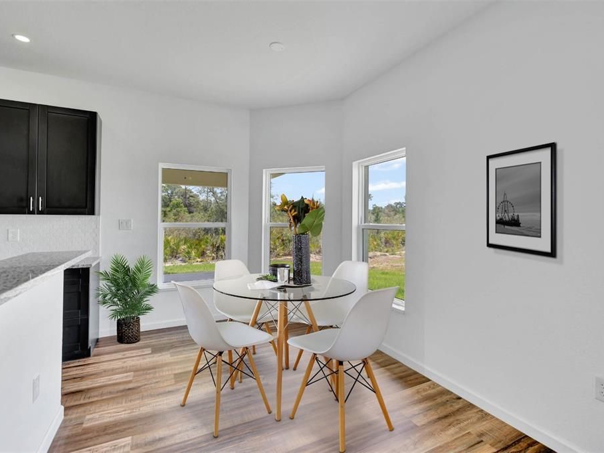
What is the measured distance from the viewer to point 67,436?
2.11 m

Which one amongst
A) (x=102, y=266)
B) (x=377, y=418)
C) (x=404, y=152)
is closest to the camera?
(x=377, y=418)

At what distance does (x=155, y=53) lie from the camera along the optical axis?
3.09 metres

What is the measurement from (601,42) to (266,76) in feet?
8.69

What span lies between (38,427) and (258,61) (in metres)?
2.98

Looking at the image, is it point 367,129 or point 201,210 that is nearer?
point 367,129

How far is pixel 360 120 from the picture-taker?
12.5 feet

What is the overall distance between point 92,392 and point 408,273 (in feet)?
8.59

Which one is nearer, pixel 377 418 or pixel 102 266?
pixel 377 418

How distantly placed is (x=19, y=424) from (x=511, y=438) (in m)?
2.51

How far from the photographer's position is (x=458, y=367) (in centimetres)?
258

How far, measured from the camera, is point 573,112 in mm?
1830

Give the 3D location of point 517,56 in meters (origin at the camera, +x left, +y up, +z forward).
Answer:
(-1.32, 1.04, 2.13)

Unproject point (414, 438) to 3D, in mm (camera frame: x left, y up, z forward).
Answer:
(-652, -1229, 2045)

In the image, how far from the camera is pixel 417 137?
9.81ft

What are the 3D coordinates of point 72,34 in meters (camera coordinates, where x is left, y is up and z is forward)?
(1.75, 1.47, 2.80)

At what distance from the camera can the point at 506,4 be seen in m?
2.18

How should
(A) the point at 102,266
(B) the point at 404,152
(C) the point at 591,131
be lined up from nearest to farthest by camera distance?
(C) the point at 591,131
(B) the point at 404,152
(A) the point at 102,266

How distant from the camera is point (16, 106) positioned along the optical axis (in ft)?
10.8

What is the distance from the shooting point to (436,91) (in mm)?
2769

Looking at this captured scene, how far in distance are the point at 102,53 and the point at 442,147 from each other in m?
2.94

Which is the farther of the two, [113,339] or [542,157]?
[113,339]

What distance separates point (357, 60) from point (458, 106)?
1.05 m
